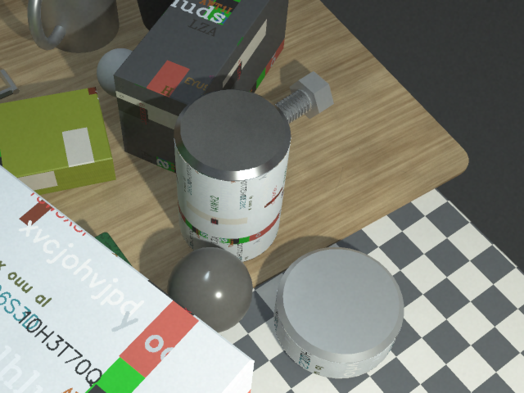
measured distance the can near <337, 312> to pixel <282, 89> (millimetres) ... 226
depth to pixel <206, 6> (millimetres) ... 587
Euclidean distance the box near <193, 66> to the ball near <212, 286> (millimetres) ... 160
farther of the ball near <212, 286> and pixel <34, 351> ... ball near <212, 286>
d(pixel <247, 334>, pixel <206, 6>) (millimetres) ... 244
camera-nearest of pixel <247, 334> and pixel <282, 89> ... pixel <247, 334>
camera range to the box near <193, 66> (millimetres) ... 551
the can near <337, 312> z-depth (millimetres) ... 511
